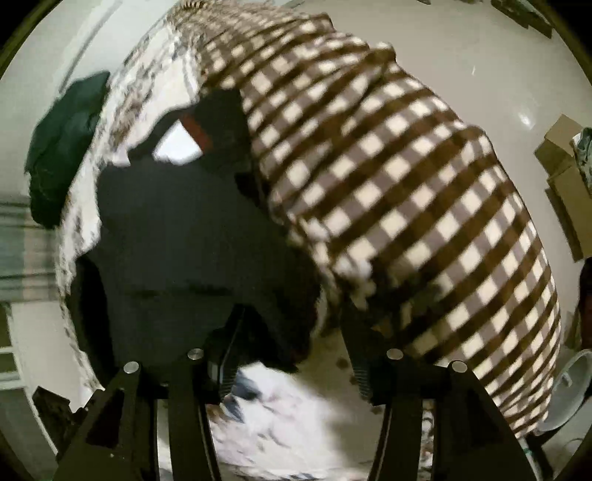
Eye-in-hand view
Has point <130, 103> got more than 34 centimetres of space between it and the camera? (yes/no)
yes
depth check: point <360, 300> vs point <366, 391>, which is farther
Point <360, 300>, it's more distant.
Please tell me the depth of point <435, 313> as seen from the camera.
Roughly 14.9 centimetres.
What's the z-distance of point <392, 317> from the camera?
Maybe 16.3 centimetres.
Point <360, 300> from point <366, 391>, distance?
11.1 centimetres
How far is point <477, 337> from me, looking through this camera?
Its depth is about 13.3 centimetres.
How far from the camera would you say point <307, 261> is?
18.8 centimetres, roughly.
